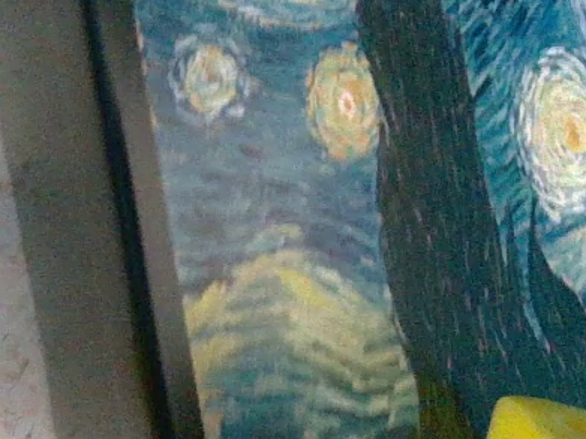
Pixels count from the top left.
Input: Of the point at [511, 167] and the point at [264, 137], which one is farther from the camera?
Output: point at [511, 167]
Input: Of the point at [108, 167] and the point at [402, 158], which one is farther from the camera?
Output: point at [402, 158]
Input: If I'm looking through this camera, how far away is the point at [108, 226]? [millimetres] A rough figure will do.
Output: 69
